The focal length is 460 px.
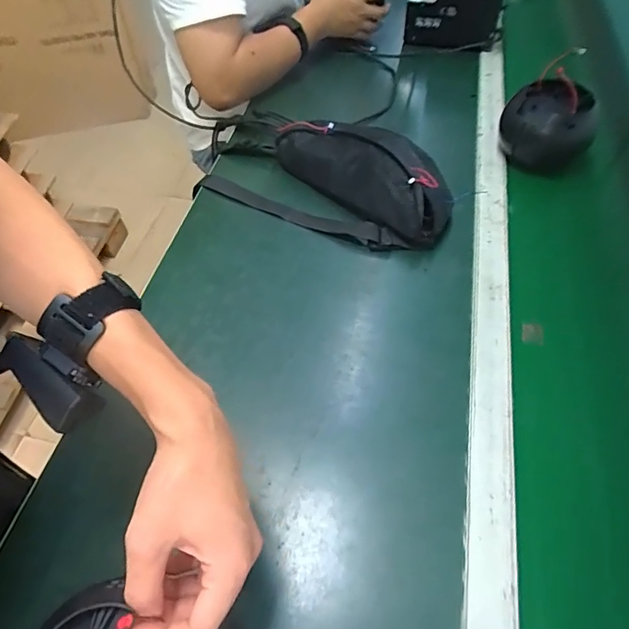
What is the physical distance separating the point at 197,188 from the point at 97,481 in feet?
1.453

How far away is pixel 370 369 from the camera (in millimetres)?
502

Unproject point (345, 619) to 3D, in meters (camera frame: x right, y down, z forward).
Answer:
(0.025, 0.247, 0.373)

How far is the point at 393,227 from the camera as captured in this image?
0.600 metres

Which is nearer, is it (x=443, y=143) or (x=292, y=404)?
(x=292, y=404)

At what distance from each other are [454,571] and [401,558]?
4.4 centimetres

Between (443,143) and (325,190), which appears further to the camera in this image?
(443,143)

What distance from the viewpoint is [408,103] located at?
0.906 metres

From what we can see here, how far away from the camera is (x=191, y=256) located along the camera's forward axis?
1.909 feet

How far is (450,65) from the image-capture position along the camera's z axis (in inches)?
33.78

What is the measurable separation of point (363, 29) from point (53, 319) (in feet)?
2.961

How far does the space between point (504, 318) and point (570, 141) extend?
0.314 metres

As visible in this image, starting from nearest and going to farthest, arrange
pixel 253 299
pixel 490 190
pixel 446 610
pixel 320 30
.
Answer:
pixel 446 610, pixel 253 299, pixel 490 190, pixel 320 30

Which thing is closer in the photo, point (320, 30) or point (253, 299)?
point (253, 299)

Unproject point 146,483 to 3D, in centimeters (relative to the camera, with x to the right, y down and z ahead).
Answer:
(-9.8, 9.8, 26.8)

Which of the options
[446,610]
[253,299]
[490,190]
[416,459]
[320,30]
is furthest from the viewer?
[320,30]

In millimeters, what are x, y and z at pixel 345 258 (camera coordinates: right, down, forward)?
(41, -74, 603)

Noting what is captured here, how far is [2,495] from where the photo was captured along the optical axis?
41.3cm

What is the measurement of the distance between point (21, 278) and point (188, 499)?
16.5 centimetres

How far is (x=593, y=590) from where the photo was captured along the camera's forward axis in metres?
1.117

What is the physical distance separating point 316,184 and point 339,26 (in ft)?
1.332

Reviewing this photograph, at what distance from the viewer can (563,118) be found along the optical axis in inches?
24.46

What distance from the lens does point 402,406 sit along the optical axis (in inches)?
18.61
